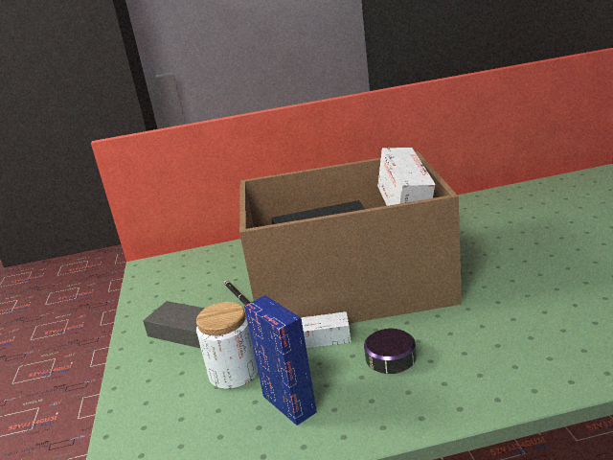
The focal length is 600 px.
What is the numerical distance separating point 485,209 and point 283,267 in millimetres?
650

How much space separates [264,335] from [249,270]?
20.3 cm

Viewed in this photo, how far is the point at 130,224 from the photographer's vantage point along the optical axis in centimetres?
149.7

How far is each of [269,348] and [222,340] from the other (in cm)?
10.8

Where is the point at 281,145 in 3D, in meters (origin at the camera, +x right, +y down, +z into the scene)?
(-0.063, -0.211, 1.485)

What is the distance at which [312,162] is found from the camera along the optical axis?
4.980 ft

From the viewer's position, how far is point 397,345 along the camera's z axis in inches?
38.47

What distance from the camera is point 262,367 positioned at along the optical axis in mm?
916

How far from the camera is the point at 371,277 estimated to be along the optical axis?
1.076 meters

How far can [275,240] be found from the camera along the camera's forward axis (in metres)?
1.026

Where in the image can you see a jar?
(226, 345)

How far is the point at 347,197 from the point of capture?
1.278m

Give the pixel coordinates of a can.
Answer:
(390, 351)

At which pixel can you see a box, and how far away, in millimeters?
(282, 358), 846 millimeters

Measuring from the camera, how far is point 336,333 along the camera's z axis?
1048mm

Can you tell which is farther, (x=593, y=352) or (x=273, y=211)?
(x=273, y=211)

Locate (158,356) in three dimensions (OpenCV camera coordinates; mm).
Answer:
(-272, 234, 1099)

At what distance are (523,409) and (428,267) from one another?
30.4cm

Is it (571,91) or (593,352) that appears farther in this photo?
(571,91)

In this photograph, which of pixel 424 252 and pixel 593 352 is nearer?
pixel 593 352
